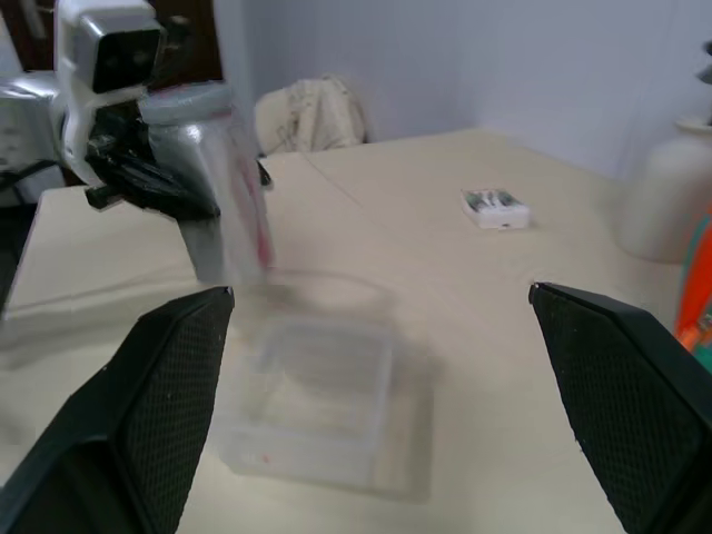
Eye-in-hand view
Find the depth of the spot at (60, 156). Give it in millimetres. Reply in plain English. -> The spot at (60, 156) lies at roughly 263 mm from the camera.
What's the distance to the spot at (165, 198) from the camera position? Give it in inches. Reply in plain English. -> The spot at (165, 198) lies at roughly 9.1 in from the camera.
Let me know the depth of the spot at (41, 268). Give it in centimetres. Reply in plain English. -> Measured from the camera, the spot at (41, 268) is 43.9 cm away.
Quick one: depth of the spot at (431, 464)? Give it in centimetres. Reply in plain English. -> The spot at (431, 464) lies at roughly 25.8 cm from the camera.
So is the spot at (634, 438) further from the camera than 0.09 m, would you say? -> No.
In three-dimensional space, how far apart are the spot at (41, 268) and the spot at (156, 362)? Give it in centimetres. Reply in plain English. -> As the crow flies, the spot at (41, 268) to the spot at (156, 362) is 46.9 cm.
